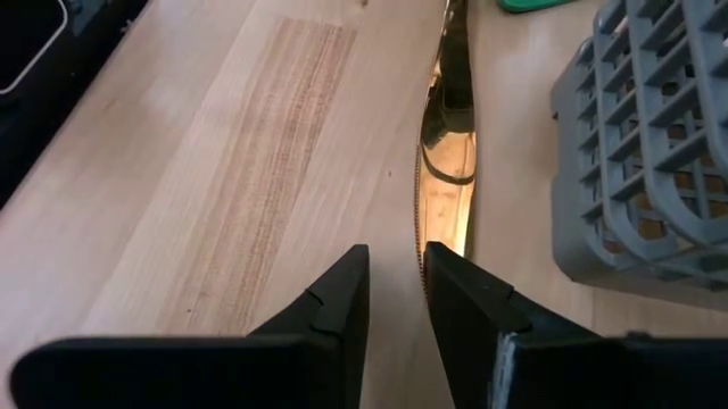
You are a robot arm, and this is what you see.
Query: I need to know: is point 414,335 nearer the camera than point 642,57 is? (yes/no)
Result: no
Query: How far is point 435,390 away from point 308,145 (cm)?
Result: ~8.6 cm
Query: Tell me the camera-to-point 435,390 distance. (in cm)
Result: Around 10.1 cm.
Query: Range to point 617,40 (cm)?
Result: Roughly 9.5 cm.
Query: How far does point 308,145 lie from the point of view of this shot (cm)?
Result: Depth: 13.0 cm.
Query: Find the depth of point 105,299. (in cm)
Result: That's 11.1 cm.
